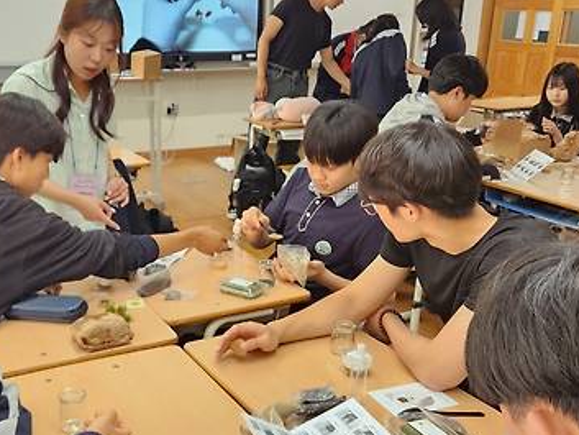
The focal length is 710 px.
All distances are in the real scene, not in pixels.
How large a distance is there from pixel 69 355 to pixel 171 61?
18.5 feet

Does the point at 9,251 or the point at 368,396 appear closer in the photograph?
the point at 368,396

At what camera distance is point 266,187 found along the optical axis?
4.58m

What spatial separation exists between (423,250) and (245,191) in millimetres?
2708

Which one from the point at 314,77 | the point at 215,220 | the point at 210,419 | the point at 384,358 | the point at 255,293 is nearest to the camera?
the point at 210,419

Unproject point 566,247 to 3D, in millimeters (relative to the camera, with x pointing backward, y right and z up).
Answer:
(-794, 294, -33)

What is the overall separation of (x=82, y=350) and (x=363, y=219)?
121cm

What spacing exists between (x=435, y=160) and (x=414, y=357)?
47 cm

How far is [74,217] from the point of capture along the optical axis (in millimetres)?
2597

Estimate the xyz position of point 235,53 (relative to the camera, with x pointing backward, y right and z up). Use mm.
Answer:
(-7368, -567, 1690)

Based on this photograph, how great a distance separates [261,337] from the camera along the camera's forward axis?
176 centimetres

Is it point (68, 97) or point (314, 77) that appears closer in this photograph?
point (68, 97)

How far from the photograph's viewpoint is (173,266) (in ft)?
7.99

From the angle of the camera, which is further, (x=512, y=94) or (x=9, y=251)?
(x=512, y=94)

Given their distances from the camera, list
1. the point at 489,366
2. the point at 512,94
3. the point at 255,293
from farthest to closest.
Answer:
the point at 512,94
the point at 255,293
the point at 489,366

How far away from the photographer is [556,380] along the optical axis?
728 millimetres

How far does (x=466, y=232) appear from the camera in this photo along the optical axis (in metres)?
1.80

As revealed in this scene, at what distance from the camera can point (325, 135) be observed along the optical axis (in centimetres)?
246

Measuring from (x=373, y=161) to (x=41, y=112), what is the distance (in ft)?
3.26

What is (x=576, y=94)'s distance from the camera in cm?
504

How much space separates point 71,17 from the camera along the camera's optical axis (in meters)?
2.49

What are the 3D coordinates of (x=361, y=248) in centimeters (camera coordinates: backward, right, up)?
(-260, 26, -11)

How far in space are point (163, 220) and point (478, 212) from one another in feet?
6.50
